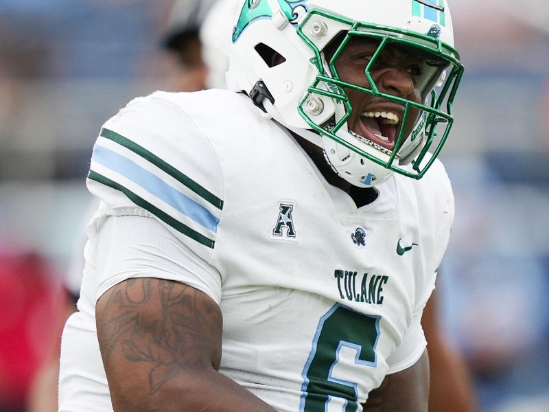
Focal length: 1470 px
The camera sees the white chin strap at a depth of 6.6ft.
